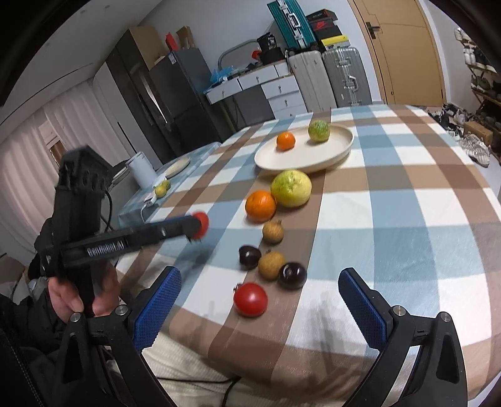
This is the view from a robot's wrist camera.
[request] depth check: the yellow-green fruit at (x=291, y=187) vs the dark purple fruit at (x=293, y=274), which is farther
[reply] The yellow-green fruit
